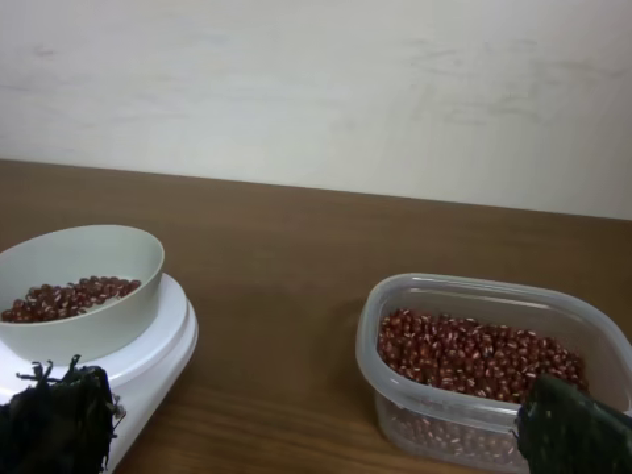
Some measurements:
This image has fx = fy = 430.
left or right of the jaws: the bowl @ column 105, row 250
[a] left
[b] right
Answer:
a
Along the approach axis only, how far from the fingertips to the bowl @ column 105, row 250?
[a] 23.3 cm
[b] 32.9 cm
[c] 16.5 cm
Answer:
a
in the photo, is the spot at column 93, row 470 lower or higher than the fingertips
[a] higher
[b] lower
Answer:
b
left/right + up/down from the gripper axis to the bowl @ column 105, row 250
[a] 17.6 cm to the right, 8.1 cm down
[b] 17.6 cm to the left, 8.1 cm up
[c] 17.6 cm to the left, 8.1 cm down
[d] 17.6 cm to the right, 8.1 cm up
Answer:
c
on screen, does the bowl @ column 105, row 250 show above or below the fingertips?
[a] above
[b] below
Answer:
a
